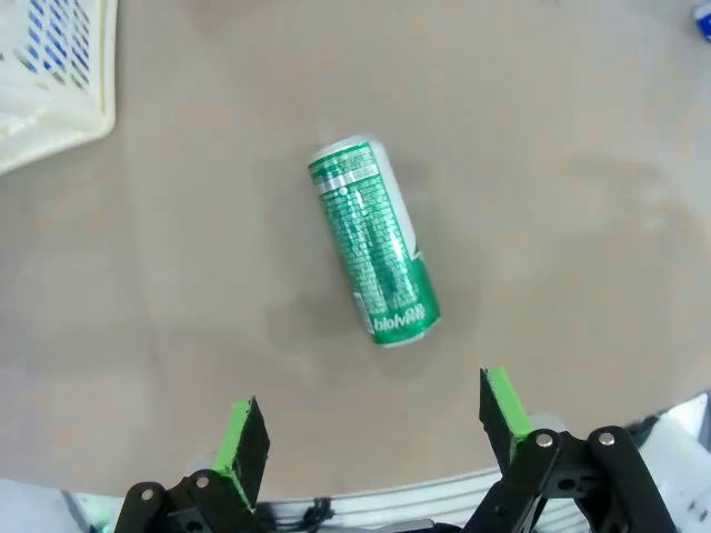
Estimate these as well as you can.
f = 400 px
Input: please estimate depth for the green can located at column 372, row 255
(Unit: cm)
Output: 25.0 cm
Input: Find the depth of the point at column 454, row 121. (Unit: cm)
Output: 29.3 cm
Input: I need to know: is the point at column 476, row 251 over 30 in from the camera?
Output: no
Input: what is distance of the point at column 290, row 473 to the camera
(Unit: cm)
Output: 31.3 cm
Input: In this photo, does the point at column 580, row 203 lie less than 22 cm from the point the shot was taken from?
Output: no
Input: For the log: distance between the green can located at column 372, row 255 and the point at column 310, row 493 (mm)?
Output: 221 mm
